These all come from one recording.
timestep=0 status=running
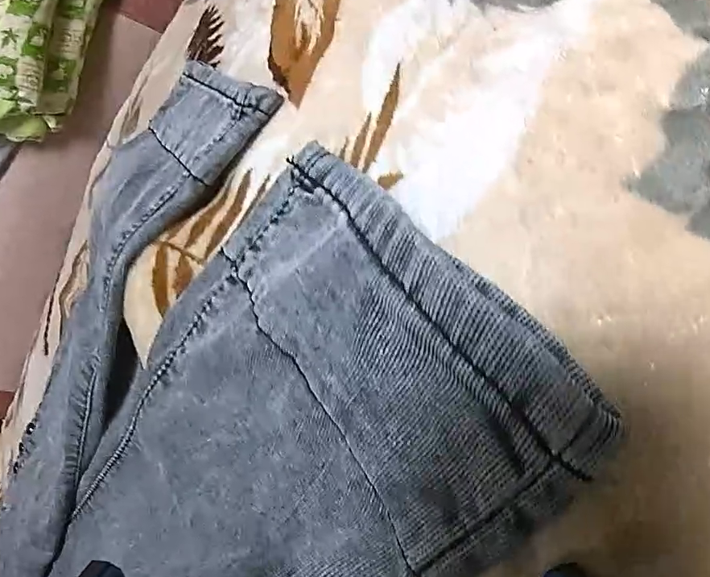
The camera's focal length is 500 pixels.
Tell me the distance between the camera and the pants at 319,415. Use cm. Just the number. 14
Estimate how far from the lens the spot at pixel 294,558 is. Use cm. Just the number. 13
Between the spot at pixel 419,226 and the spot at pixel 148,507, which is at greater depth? spot at pixel 148,507
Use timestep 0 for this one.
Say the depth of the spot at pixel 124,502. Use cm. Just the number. 23
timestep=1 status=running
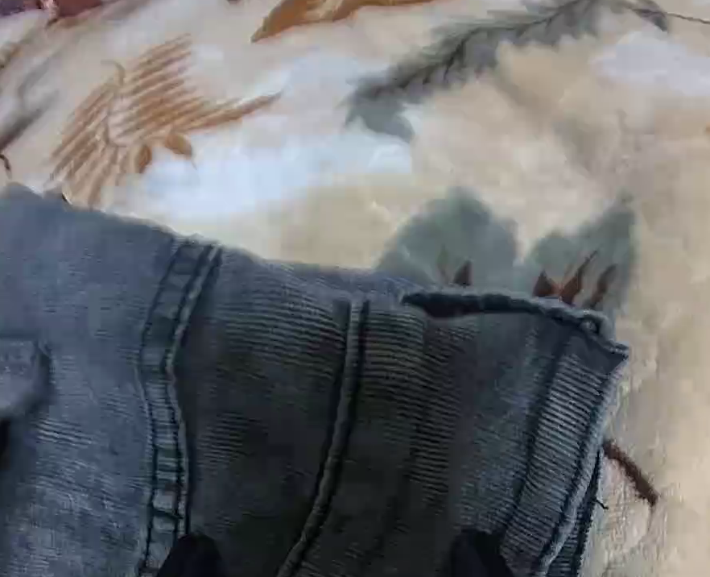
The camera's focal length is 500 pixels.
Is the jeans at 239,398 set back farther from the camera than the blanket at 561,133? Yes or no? no
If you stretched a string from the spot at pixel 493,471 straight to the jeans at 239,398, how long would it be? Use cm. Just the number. 6
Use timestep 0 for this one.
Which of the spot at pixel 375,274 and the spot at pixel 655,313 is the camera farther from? spot at pixel 375,274
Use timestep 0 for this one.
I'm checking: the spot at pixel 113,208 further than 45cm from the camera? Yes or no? no
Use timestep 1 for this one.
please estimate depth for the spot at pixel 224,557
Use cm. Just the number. 9
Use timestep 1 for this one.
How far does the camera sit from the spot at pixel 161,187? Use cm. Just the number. 21
